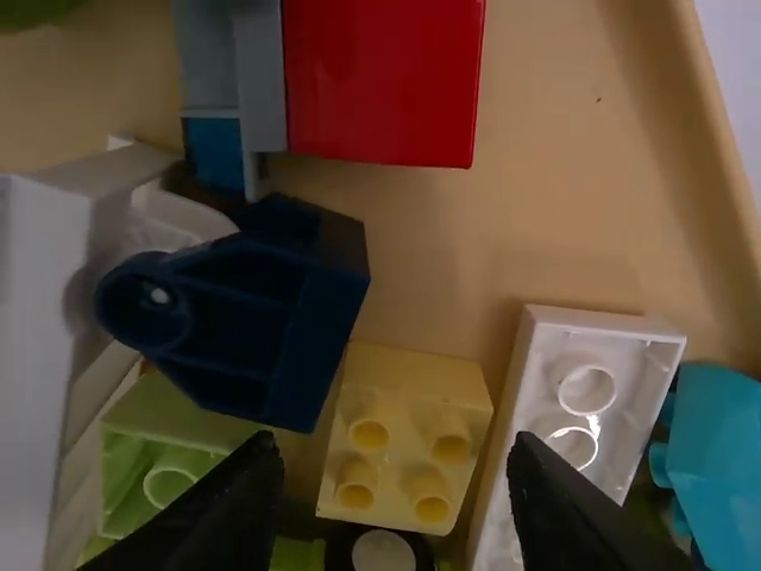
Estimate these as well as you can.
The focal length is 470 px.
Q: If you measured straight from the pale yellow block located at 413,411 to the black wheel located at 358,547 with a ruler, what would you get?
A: Roughly 4.9cm.
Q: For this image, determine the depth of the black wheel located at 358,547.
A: Approximately 11.9cm.
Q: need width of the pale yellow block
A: I'd say 3.1cm.
